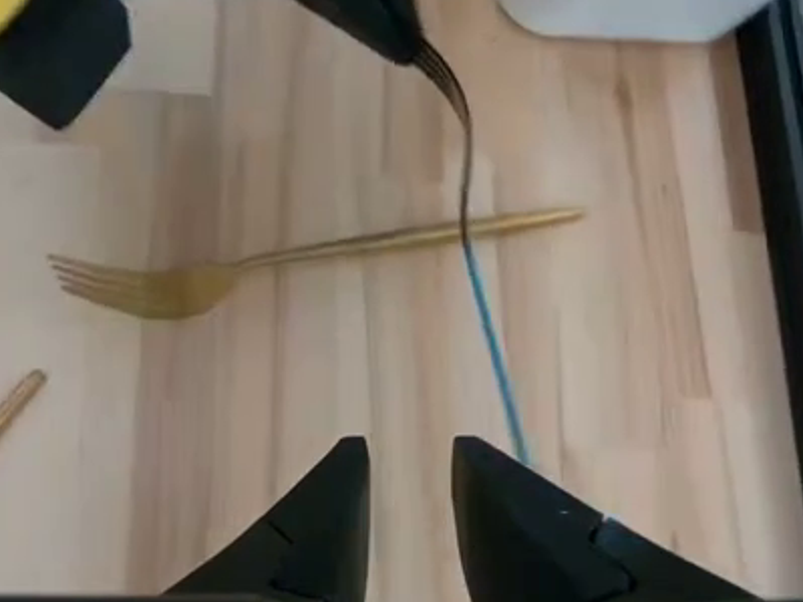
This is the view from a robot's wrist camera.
**Suppose the image is rotated so its left edge becomes the top edge. Would the blue-handled fork near (490, 345) be below or above the gold fork near (302, 250)?**
Below.

**If the image were rotated 90 degrees clockwise, would the gold fork near (302, 250) be above or below the blue-handled fork near (490, 345)?**
Above.

